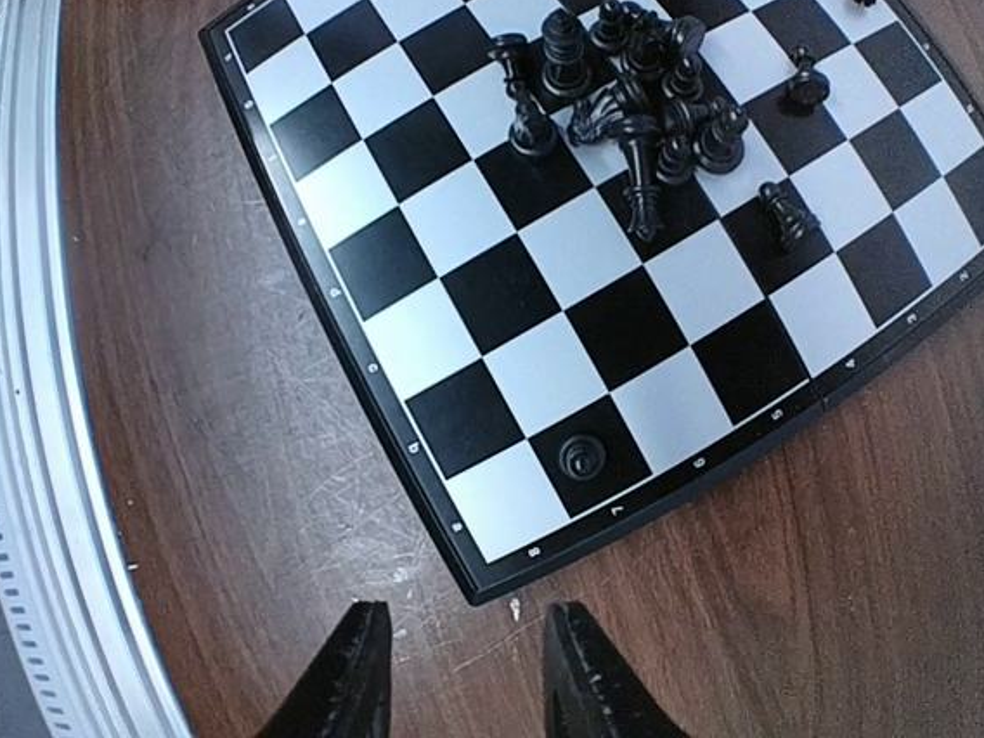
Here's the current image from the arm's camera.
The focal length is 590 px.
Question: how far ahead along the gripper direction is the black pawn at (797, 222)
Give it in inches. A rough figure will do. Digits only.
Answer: 4

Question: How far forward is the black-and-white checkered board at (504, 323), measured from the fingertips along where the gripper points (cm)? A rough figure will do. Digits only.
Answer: 12

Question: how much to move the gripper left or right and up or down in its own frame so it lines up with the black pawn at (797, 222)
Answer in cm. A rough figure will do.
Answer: right 11 and up 5

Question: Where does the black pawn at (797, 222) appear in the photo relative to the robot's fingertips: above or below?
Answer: above

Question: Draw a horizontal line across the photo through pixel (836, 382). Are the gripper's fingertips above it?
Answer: no

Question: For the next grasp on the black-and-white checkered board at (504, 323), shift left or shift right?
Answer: right

